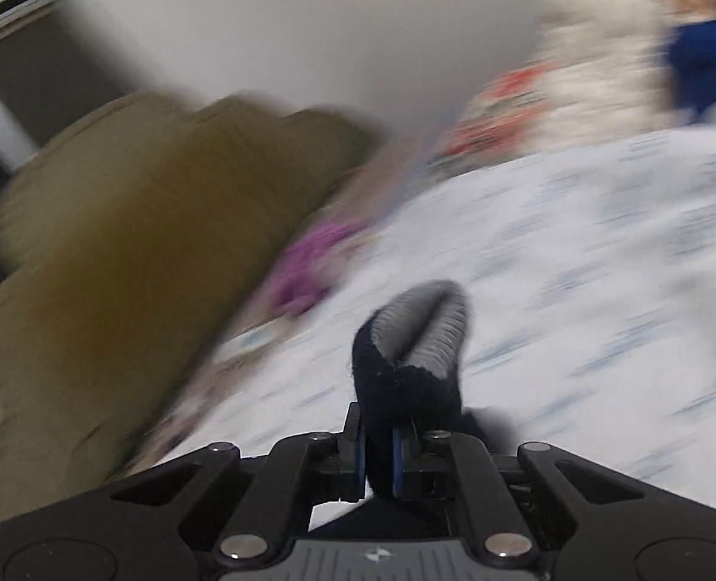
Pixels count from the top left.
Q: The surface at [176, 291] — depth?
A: The depth is 1.23 meters.
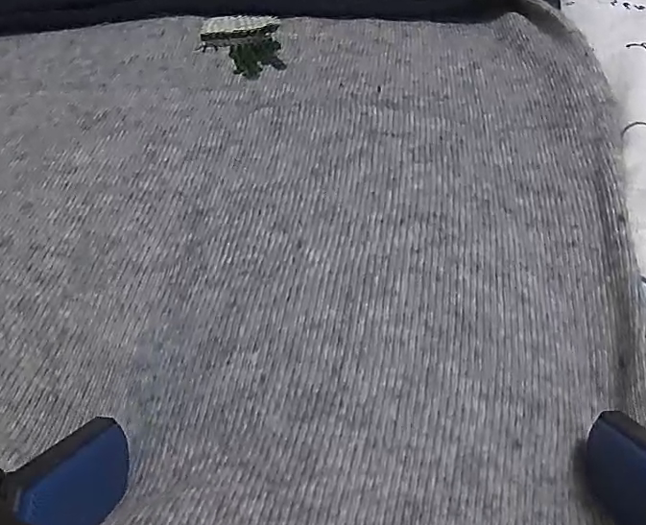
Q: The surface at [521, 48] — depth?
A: The depth is 0.27 meters.
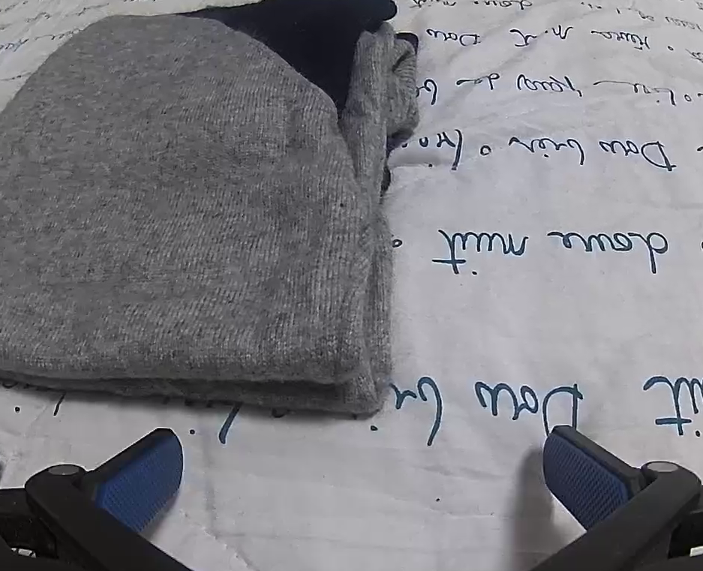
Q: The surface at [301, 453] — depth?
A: The depth is 0.15 meters.
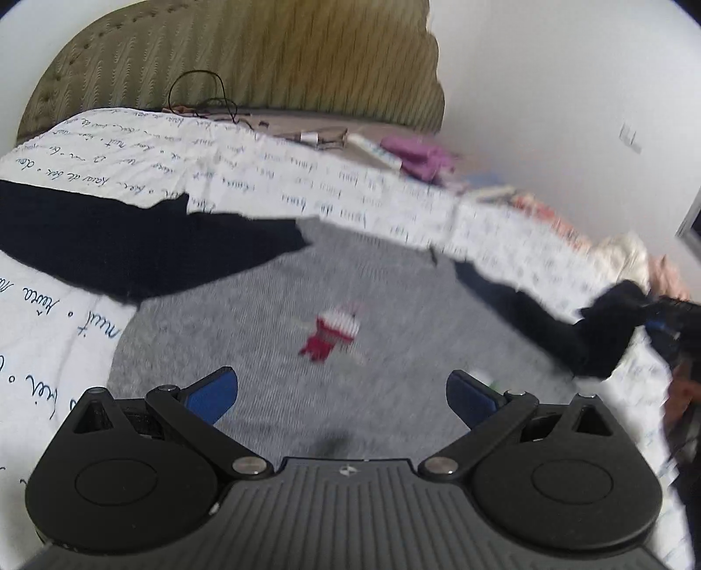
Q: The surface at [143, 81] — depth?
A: The depth is 0.57 meters.
